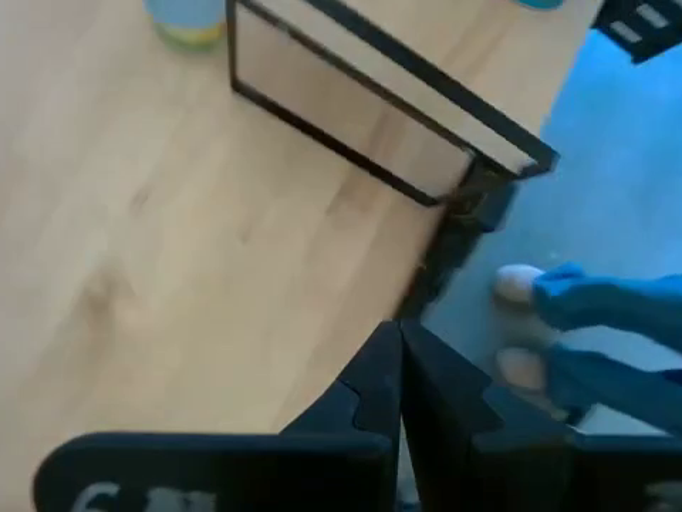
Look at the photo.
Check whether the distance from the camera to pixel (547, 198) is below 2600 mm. Yes.
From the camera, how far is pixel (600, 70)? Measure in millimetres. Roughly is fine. About 1374 mm.
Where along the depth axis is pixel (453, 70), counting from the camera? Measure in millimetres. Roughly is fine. About 273 mm.
